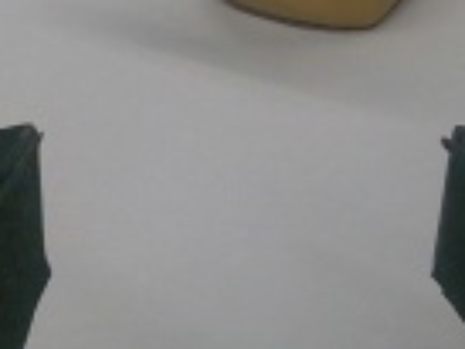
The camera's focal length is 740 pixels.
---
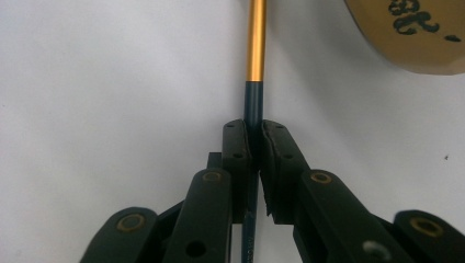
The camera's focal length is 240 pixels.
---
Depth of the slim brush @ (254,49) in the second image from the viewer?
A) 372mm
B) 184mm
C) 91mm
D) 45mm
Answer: C
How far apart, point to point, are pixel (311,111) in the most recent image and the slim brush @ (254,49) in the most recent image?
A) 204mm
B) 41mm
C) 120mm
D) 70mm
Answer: B
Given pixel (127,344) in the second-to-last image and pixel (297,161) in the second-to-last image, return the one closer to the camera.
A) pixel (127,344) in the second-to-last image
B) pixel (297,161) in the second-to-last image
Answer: A
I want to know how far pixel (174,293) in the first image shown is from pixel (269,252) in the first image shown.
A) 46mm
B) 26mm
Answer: B
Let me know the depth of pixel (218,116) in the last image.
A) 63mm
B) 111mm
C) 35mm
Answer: B
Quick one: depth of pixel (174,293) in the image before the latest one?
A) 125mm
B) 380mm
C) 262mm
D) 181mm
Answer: D
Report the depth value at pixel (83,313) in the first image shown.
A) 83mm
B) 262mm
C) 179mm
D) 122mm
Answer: C
